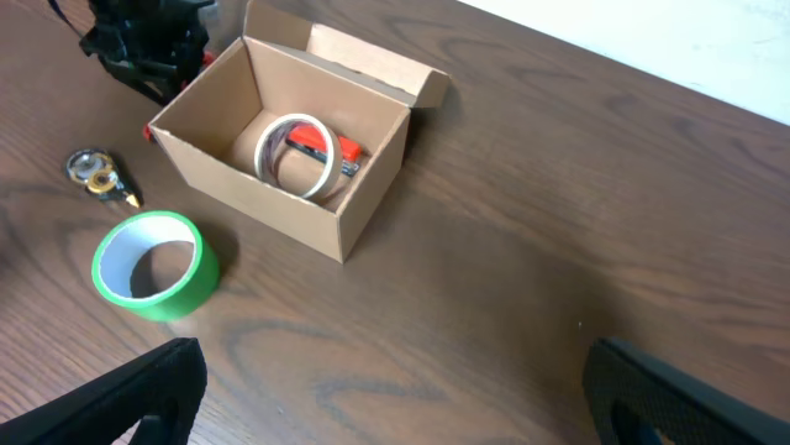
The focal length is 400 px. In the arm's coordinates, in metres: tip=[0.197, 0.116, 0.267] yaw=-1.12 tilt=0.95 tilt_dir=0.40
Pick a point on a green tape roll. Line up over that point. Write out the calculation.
Green tape roll: pixel (149, 229)
Where the gripper would land: (372, 426)
Gap right in the picture ≈ -0.210 m
Gap up in the picture ≈ 0.160 m
Picture right, in the arm's axes = (cos(yaw), sin(yaw)) = (cos(-1.12), sin(-1.12)) = (0.436, -0.900)
Picture up, in the arm's axes = (-sin(yaw), cos(yaw)) = (0.900, 0.436)
Move = gap right × picture right + gap up × picture up = -0.210 × (0.436, -0.900) + 0.160 × (0.900, 0.436) = (0.052, 0.259) m
Goal = tip + move = (0.197, 0.116) + (0.052, 0.259) = (0.249, 0.375) m
Distance to move = √(0.052² + 0.259²) = 0.264 m
Lined up before moving (within 0.02 m)? 0.264 ≥ 0.02, so no
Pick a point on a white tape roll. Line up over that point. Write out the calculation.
White tape roll: pixel (273, 136)
Where the gripper would land: (372, 426)
Gap right in the picture ≈ -0.112 m
Gap up in the picture ≈ 0.270 m
Picture right, in the arm's axes = (cos(yaw), sin(yaw)) = (cos(-1.12), sin(-1.12)) = (0.436, -0.900)
Picture up, in the arm's axes = (-sin(yaw), cos(yaw)) = (0.900, 0.436)
Move = gap right × picture right + gap up × picture up = -0.112 × (0.436, -0.900) + 0.270 × (0.900, 0.436) = (0.194, 0.219) m
Goal = tip + move = (0.197, 0.116) + (0.194, 0.219) = (0.391, 0.335) m
Distance to move = √(0.194² + 0.219²) = 0.293 m
Lined up before moving (within 0.02 m)? 0.293 ≥ 0.02, so no
